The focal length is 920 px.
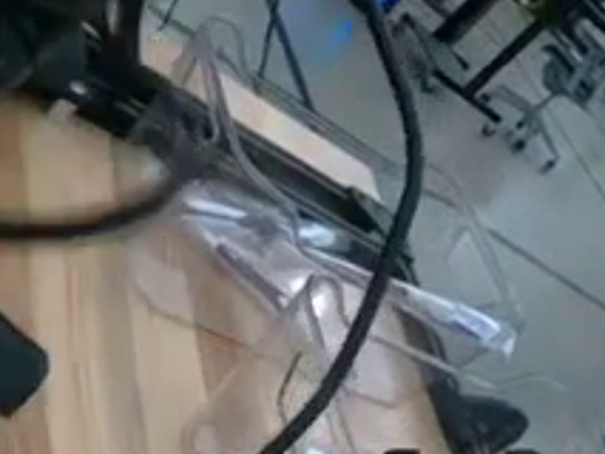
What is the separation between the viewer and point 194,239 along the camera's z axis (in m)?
0.596

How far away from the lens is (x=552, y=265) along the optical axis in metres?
4.526

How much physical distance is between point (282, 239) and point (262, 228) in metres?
0.016

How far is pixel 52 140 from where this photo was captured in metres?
0.563

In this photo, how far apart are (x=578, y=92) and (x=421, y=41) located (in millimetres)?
1103

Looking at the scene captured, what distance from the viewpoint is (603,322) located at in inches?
177.52

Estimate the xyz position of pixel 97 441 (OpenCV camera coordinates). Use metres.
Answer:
(-0.093, 0.098, 0.421)

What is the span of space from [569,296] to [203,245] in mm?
4063

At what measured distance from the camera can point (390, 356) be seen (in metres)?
0.684

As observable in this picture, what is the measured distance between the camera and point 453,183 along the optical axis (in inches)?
169.89

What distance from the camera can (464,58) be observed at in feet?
17.187

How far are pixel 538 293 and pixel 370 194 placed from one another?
134.83 inches

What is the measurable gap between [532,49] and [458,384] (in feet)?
16.742

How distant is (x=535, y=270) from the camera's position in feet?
14.072

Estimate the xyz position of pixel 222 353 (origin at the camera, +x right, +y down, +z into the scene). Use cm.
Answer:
(-4.5, 7.4, 53.7)

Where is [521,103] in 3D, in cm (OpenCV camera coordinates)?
(126.8, -70.3, 535.2)

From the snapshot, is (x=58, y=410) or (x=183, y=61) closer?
(x=58, y=410)

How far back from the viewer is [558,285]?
4.402 metres

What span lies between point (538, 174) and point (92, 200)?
4.894m
